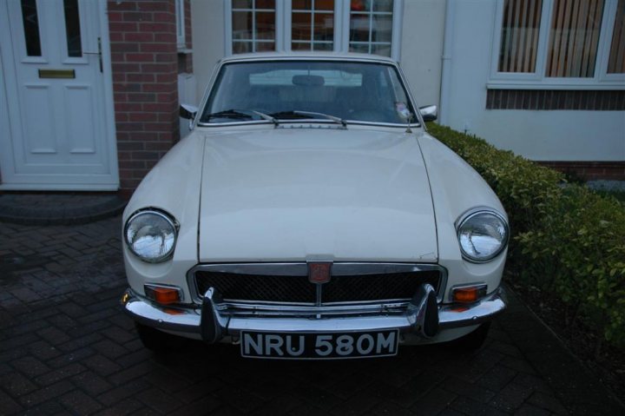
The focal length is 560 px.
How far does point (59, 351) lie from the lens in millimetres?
3203

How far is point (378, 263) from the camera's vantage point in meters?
2.50

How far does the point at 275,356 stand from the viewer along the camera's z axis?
8.07 feet

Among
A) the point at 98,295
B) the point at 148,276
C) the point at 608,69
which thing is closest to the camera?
the point at 148,276

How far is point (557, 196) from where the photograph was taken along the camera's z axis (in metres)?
3.63

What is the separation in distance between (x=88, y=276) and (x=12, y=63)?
2762 mm

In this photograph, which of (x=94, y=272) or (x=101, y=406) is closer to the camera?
(x=101, y=406)

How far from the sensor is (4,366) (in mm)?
3035

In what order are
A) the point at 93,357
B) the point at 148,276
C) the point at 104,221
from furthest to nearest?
the point at 104,221 → the point at 93,357 → the point at 148,276

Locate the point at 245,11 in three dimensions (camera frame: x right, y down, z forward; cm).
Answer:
(-90, -261, 752)

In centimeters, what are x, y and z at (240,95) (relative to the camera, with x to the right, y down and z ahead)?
(-50, -78, 392)

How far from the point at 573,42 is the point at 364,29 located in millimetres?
2948

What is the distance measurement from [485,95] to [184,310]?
6.17 metres

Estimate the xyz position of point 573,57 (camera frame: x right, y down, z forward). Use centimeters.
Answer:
(363, -209, 787)

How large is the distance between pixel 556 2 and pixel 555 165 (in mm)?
2220

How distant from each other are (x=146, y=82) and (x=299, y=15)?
8.92 ft

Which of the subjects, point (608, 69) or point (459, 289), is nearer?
point (459, 289)

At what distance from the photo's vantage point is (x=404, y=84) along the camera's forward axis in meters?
4.06

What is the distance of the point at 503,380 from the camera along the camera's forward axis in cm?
300

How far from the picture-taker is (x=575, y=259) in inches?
122

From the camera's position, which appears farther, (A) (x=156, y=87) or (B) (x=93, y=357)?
(A) (x=156, y=87)

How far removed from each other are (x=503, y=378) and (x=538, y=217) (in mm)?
1221

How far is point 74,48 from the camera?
5684mm
